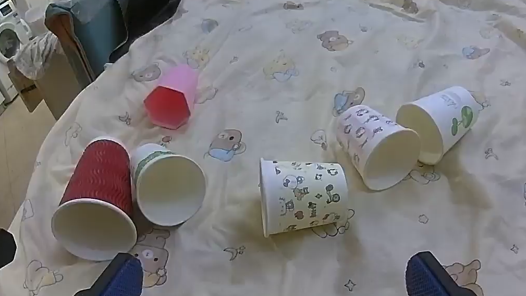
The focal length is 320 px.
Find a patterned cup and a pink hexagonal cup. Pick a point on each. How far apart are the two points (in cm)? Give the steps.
Patterned cup: pixel (302, 194), depth ≈ 25.6 cm
Pink hexagonal cup: pixel (169, 105), depth ≈ 40.7 cm
Gap across the image ≈ 19.1 cm
Depth gap = 40.7 - 25.6 = 15.1 cm
Straight-line distance = sqrt(gap across the image^2 + depth gap^2) = sqrt(19.1^2 + 15.1^2) = 24.3 cm
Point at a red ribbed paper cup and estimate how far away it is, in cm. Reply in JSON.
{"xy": [94, 225], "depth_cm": 26.7}
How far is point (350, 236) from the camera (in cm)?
27.2
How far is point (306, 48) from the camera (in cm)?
51.6
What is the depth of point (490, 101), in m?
0.35
